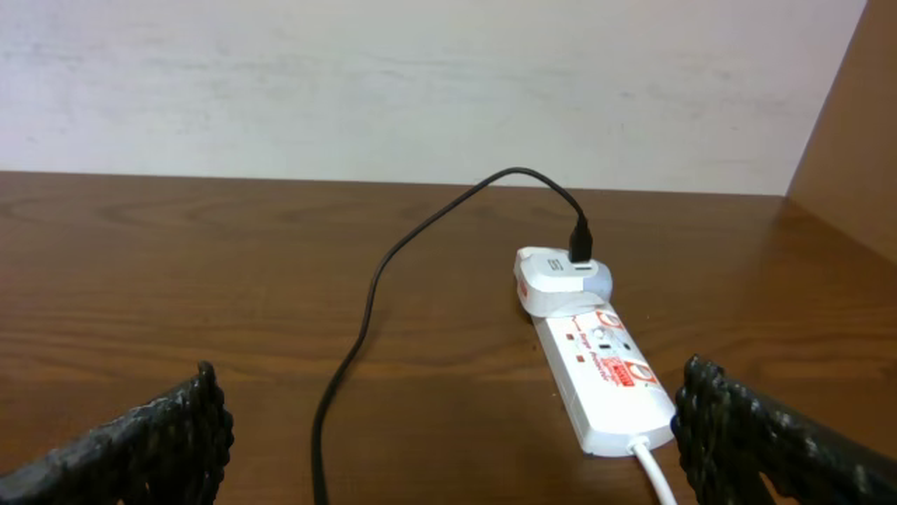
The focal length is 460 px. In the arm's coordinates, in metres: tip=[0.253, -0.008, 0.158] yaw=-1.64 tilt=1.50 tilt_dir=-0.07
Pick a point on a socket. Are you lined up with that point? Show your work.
Socket: pixel (599, 362)
Spot straight below the gripper: below the image
Offset right in the image ≈ 0.109 m
Offset up in the image ≈ 0.166 m
Image right, in the arm's axes = (cos(yaw), sin(yaw)) = (cos(-1.64), sin(-1.64)) = (-0.069, -0.998)
Image up, in the arm's axes = (-sin(yaw), cos(yaw)) = (0.998, -0.069)
Move = offset right × image right + offset up × image up = 0.109 × (-0.069, -0.998) + 0.166 × (0.998, -0.069) = (0.158, -0.120) m
Goal = tip + move = (0.253, -0.008) + (0.158, -0.120) = (0.411, -0.128) m
Length of the move = √(0.158² + (-0.120)²) = 0.198 m
Lined up (within 0.02 m)? 0.198 ≥ 0.02, so no
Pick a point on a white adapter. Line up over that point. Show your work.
White adapter: pixel (558, 275)
Spot straight below the gripper: below the image
Offset right in the image ≈ 0.087 m
Offset up in the image ≈ 0.221 m
Image right, in the arm's axes = (cos(yaw), sin(yaw)) = (cos(-1.64), sin(-1.64)) = (-0.069, -0.998)
Image up, in the arm's axes = (-sin(yaw), cos(yaw)) = (0.998, -0.069)
Move = offset right × image right + offset up × image up = 0.087 × (-0.069, -0.998) + 0.221 × (0.998, -0.069) = (0.215, -0.102) m
Goal = tip + move = (0.253, -0.008) + (0.215, -0.102) = (0.468, -0.110) m
Length of the move = √(0.215² + (-0.102)²) = 0.238 m
Lined up before moving (within 0.02 m)? 0.238 ≥ 0.02, so no
